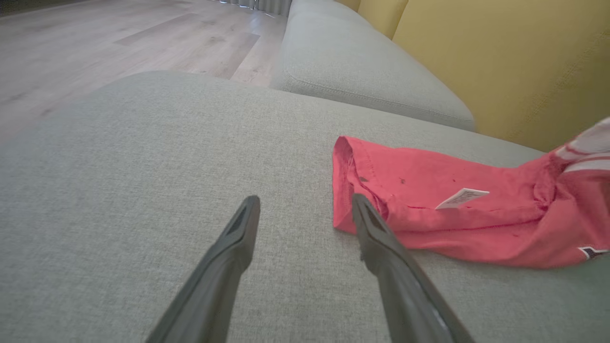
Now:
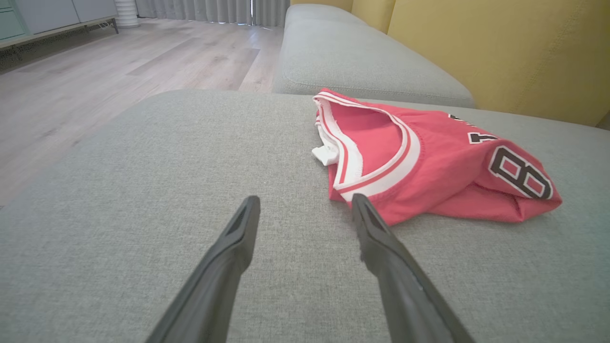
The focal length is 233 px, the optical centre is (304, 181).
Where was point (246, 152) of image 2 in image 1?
[239, 161]
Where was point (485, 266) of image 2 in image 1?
[500, 330]
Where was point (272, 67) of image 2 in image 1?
[270, 56]
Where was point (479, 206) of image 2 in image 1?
[496, 257]
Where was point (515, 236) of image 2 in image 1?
[529, 293]
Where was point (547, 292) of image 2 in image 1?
out of view
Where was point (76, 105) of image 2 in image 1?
[53, 70]
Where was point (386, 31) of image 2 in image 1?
[391, 37]
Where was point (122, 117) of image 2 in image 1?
[94, 97]
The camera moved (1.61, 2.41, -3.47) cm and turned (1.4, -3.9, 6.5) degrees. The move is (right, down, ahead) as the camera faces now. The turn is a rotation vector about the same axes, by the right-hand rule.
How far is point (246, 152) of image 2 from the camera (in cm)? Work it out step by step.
Match in image 1: (239, 161)
Lens distortion: small
Corrected for the turn = (239, 161) rotated by (-1.4, 3.9, -6.5) degrees = (254, 173)
Shift in y = 173 - 152 = 21 px
Pixels from centre = 173 - 181 = -8 px
Depth = (focal length · move down - pixels from centre · move ahead) / shift = (233 · 2.41 - (-8) · (-3.47)) / 21 = (561.53 - 27.76) / 21 = 533.77 / 21 = 25.4 cm
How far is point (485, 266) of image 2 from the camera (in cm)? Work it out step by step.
Match in image 1: (500, 330)
Lens distortion: too large to triangulate
Depth by eye ≈ 17.4 cm
